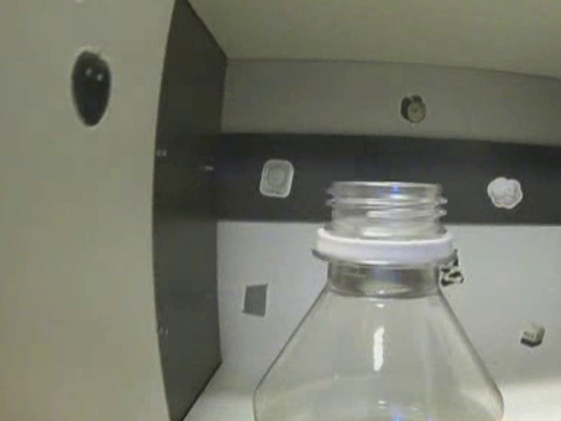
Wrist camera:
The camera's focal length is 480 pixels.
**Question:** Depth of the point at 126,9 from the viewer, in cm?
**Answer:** ~22.8 centimeters

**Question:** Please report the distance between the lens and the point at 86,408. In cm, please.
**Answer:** ~19.8 centimeters

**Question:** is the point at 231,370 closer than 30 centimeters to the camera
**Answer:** No

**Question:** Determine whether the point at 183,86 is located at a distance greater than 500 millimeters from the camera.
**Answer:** No

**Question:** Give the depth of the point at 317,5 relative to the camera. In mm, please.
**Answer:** ~385 millimeters

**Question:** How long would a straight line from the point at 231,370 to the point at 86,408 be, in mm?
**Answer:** ~351 millimeters

